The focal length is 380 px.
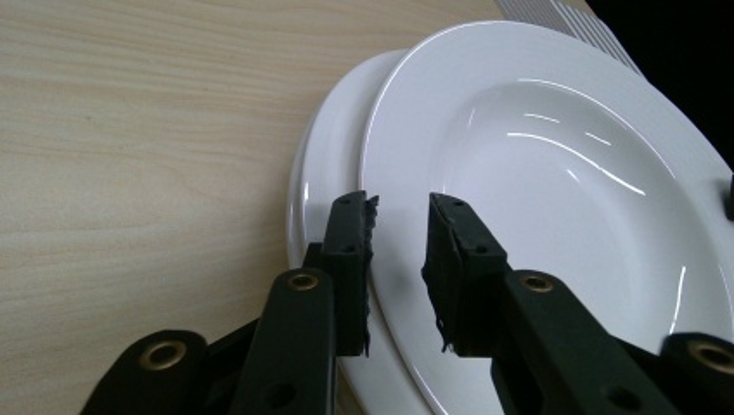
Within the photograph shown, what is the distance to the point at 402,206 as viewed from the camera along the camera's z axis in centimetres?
11.5

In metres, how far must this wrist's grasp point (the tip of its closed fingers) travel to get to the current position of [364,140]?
0.031

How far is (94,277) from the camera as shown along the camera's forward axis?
116mm

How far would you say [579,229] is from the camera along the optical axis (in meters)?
0.192

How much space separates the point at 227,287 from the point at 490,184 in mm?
127

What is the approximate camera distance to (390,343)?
8.9 cm

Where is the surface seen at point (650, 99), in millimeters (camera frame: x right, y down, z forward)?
(154, -59, 203)

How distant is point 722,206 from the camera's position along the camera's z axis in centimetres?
18.9

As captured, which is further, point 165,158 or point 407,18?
point 407,18

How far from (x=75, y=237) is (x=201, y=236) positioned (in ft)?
0.122

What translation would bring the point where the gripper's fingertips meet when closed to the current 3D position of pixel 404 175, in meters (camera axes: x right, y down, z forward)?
(0.003, -0.018, 0.010)

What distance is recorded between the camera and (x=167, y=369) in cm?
5.6

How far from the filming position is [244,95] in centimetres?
17.7

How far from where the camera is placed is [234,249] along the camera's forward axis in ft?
0.460

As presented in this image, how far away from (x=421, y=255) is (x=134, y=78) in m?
0.138

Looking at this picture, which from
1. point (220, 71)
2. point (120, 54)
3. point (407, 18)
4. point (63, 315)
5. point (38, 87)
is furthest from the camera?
point (407, 18)

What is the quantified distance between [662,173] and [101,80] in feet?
0.870

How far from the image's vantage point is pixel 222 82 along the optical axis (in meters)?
0.174

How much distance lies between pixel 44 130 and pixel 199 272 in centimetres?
7.2

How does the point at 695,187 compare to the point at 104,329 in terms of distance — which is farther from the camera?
the point at 695,187

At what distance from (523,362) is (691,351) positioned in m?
0.025

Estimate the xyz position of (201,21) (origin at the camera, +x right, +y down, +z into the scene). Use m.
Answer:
(-0.082, -0.093, 0.186)

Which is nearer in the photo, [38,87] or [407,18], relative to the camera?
[38,87]

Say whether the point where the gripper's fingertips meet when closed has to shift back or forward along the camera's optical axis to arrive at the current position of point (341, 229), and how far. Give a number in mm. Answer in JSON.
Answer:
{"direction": "back", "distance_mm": 30}

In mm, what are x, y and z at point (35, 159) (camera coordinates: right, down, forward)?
(-110, -16, 123)

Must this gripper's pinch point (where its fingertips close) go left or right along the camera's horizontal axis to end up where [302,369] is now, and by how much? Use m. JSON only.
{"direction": "left", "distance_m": 0.019}

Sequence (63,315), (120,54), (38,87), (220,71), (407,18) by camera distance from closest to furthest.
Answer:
(63,315)
(38,87)
(120,54)
(220,71)
(407,18)
